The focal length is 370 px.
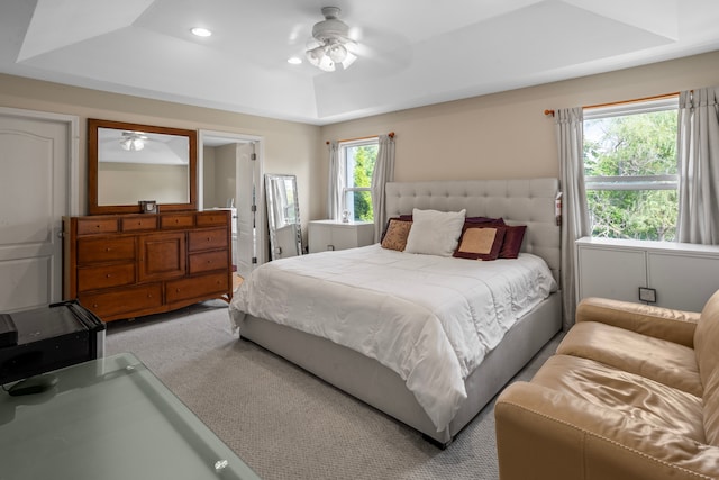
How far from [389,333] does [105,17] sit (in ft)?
10.4

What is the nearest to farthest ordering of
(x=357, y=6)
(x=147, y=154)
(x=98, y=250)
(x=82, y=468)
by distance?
(x=82, y=468) → (x=357, y=6) → (x=98, y=250) → (x=147, y=154)

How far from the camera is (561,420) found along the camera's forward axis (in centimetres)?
117

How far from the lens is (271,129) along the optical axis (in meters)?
5.25

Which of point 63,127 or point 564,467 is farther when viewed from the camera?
point 63,127

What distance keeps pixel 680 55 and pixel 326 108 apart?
12.0ft

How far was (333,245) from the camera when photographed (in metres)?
5.21

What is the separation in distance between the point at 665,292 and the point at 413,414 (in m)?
2.21

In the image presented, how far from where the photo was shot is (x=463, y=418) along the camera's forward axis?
6.59 feet

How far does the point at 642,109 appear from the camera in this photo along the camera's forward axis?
3230 millimetres

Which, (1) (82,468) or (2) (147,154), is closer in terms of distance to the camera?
(1) (82,468)

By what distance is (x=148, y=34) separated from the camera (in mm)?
3359

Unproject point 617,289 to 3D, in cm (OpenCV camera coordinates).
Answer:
(209, 40, 302)

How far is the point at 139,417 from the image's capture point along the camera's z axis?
1.38 metres

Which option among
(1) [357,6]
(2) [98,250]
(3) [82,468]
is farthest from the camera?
(2) [98,250]

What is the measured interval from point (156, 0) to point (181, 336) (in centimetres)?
279

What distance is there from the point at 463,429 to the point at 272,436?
1.05 metres

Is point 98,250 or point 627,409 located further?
point 98,250

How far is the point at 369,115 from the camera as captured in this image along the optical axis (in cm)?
514

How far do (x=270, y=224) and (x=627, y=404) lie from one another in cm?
455

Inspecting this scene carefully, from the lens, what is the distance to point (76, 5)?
2.50m

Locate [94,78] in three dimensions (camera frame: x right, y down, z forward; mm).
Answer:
(-2396, -1465, 3383)

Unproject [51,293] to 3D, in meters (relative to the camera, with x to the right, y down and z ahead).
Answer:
(-2.95, 0.52, 3.57)
